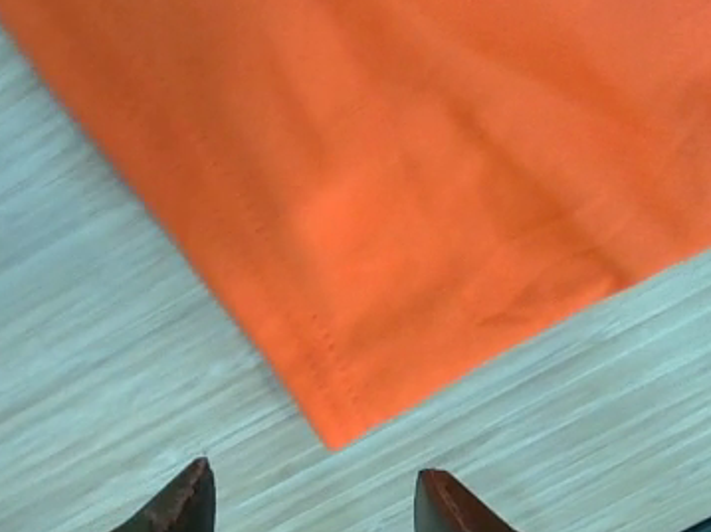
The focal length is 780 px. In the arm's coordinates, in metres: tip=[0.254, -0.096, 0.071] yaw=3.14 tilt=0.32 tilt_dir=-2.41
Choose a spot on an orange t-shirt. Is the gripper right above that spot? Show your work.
Orange t-shirt: at (420, 127)
Spot straight below the gripper: (266, 316)
Error right in the image ≈ 0.035 m
Error up in the image ≈ 0.046 m
Image right, in the arm's axes = (cos(yaw), sin(yaw)) = (cos(3.14), sin(3.14)) = (-1.000, 0.002)
Image up, in the arm's axes = (-sin(yaw), cos(yaw)) = (-0.002, -1.000)
Move = error right * image right + error up * image up = 0.035 * (-1.000, 0.002) + 0.046 * (-0.002, -1.000) = (-0.035, -0.046) m
New position = tip + move = (0.254, -0.096) + (-0.035, -0.046) = (0.219, -0.142) m
Length of the move = sqrt((-0.035)^2 + (-0.046)^2) = 0.058 m
Lined up (within 0.02 m)? 0.058 >= 0.02, so no
